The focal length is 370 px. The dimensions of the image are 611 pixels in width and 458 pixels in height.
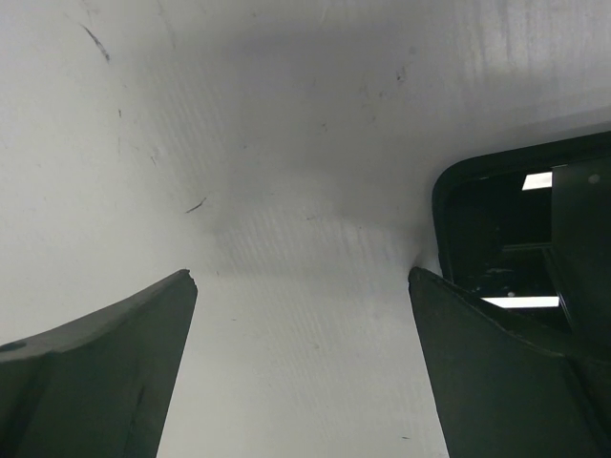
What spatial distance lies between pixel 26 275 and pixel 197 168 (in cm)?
14.9

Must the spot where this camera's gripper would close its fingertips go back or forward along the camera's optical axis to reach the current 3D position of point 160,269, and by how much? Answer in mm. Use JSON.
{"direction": "forward", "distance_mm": 36}

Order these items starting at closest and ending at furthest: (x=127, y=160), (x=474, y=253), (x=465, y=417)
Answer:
(x=465, y=417), (x=474, y=253), (x=127, y=160)

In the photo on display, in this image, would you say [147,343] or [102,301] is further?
[102,301]

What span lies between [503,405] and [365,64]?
9.8cm

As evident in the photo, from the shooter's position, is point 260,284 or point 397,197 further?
point 260,284

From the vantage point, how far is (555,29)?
0.098 m

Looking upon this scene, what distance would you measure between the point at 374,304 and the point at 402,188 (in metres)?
0.057

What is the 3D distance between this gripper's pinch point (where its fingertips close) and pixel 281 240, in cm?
1.9

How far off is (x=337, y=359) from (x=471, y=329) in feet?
0.342

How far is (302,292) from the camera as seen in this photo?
0.170 meters

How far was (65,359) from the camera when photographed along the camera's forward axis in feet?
0.232

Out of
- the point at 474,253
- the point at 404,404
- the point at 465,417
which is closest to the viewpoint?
the point at 465,417

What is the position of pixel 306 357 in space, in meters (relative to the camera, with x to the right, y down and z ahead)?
(0.000, 0.064, 0.193)

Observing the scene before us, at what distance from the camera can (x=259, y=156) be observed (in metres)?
0.139

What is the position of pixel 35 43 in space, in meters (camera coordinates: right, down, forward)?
(-0.100, -0.071, 0.137)

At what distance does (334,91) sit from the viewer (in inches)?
4.72

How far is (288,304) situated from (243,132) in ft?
0.271

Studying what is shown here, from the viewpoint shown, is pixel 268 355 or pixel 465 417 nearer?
pixel 465 417

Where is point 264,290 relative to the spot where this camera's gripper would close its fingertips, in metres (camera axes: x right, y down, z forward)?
(-0.018, 0.009, 0.025)

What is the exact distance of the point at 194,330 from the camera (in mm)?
205

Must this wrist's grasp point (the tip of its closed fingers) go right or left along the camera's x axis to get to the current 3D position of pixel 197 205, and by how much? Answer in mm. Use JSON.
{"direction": "left", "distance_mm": 45}

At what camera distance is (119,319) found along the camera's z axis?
9.4 centimetres

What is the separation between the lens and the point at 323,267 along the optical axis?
0.159 metres

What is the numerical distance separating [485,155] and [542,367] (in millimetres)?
73

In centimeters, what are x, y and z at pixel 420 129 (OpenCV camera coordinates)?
(3.7, -3.4, 11.9)

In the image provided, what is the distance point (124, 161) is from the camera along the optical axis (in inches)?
6.11
